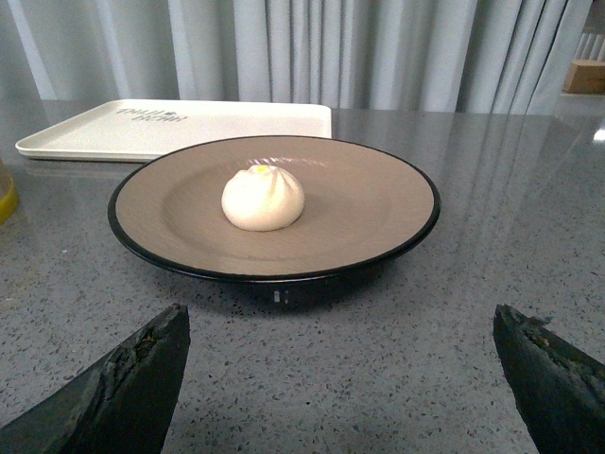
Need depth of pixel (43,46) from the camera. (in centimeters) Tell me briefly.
From the viewpoint of this photo, pixel (43,46) is 67.2cm away.
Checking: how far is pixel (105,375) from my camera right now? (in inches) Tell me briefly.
From the lens, pixel (105,375) is about 2.8in away.
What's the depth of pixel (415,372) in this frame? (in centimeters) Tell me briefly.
The distance between the lens and pixel (415,372) is 19.0cm.
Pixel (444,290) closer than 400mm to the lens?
yes
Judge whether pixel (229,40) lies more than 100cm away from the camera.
no
